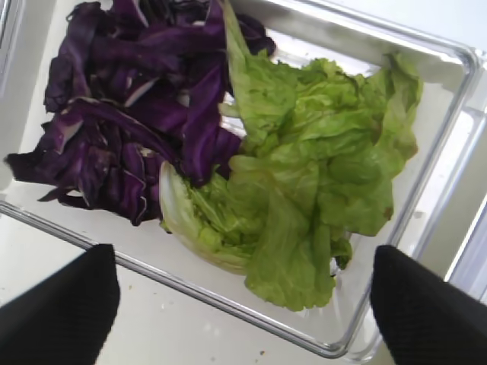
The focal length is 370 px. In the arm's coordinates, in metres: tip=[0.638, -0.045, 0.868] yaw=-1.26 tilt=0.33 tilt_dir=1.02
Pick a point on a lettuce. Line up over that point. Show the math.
Lettuce: at (319, 190)
Spot straight below the gripper: (271, 225)
Error right in the image ≈ 0.022 m
Error up in the image ≈ 0.018 m
Image right, in the arm's axes = (cos(yaw), sin(yaw)) = (cos(-1.26), sin(-1.26)) = (0.306, -0.952)
Image up, in the arm's axes = (-sin(yaw), cos(yaw)) = (0.952, 0.306)
Move = error right × image right + error up × image up = 0.022 × (0.306, -0.952) + 0.018 × (0.952, 0.306) = (0.024, -0.015) m
Target = tip + move = (0.638, -0.045) + (0.024, -0.015) = (0.662, -0.060) m
Distance to move = √(0.024² + (-0.015)²) = 0.028 m
Lined up already (within 0.02 m)? 0.028 ≥ 0.02, so no
